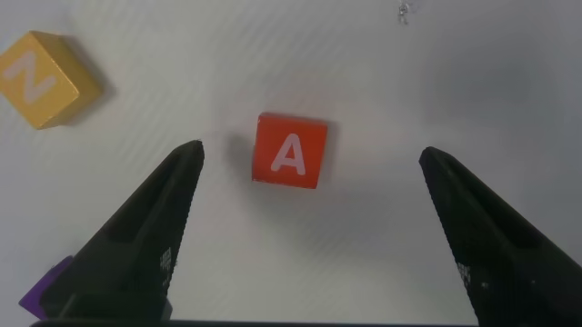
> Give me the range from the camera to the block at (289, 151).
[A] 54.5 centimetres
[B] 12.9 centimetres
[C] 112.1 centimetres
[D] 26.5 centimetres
[B]
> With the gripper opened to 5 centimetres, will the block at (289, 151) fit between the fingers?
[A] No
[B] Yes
[B]
